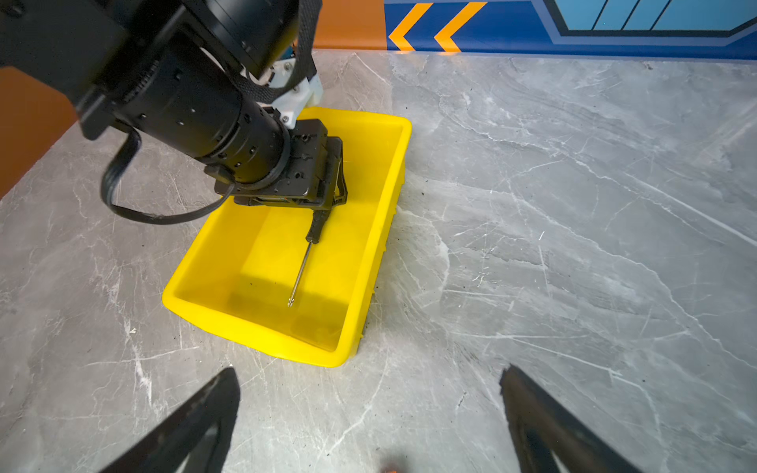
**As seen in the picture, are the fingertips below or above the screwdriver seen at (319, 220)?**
below

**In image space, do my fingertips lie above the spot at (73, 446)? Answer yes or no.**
yes

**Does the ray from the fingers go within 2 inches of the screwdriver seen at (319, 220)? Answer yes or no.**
no

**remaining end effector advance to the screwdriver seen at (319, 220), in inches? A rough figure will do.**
~9 inches

